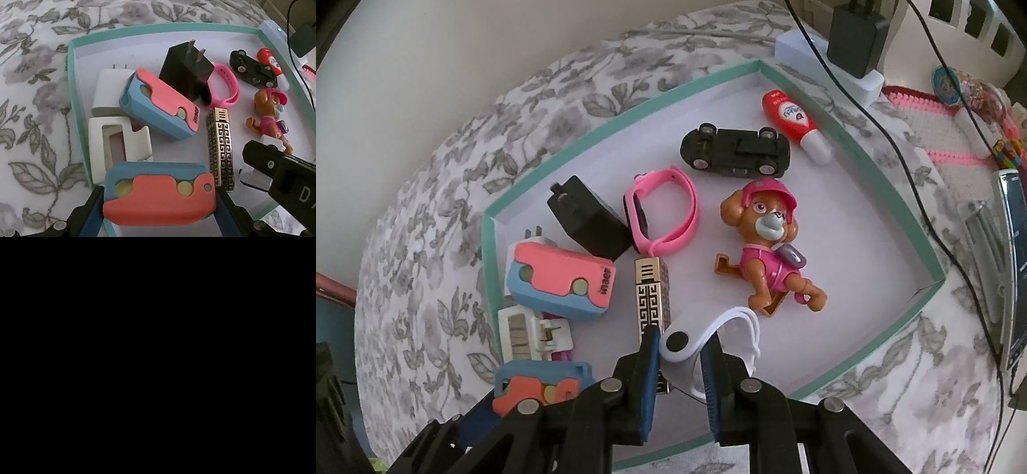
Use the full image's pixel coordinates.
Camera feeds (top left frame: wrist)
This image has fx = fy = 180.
> Can the hand, opened 90 mm, get around the blue-and-coral case at x=159, y=193?
yes
> What distance separates the blue-and-coral case at x=159, y=193 from the camera in millimeters? A rough figure will do. Tell me briefly.
It's 102 mm away.
